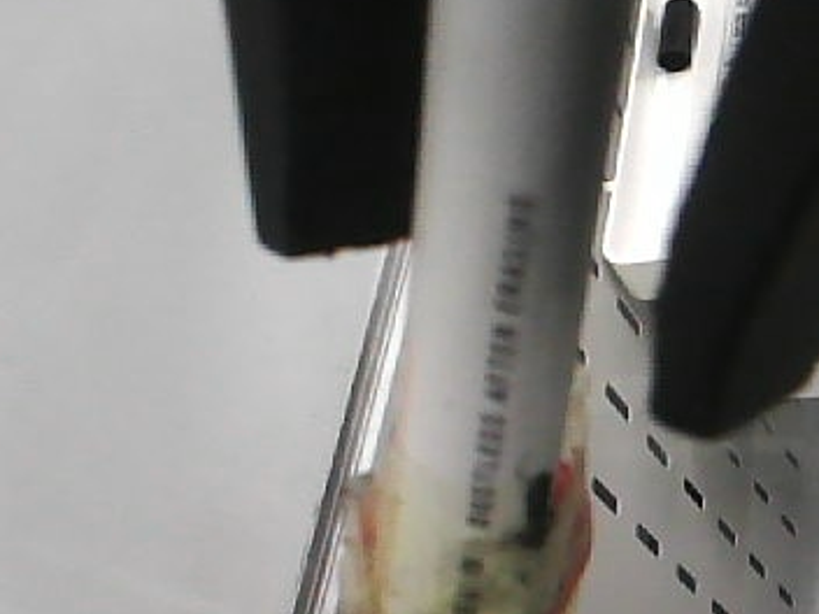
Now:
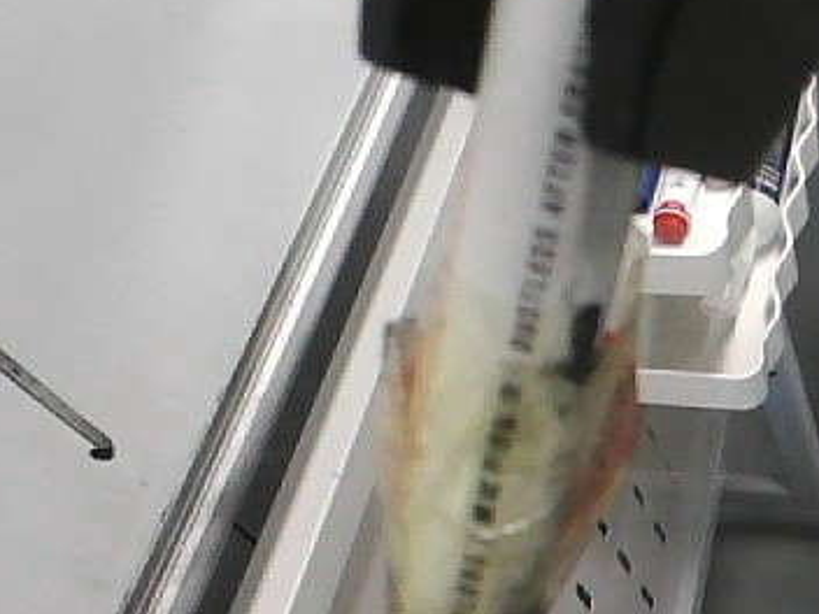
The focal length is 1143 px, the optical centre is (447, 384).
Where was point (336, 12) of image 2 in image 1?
hidden
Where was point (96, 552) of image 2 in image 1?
out of view
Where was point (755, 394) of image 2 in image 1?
out of view
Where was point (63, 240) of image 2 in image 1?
[125, 386]
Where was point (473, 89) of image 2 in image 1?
moved
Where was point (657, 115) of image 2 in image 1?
moved
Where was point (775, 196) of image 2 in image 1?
out of view
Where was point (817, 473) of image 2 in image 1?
out of view
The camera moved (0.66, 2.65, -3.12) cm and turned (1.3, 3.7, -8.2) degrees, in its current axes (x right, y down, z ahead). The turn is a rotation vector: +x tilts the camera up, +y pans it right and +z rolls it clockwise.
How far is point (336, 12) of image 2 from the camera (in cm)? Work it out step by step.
In image 1: hidden, so can't triangulate
Depth ≈ 34.2 cm
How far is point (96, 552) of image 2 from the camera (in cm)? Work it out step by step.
In image 1: out of view, so can't triangulate
Depth ≈ 25.7 cm
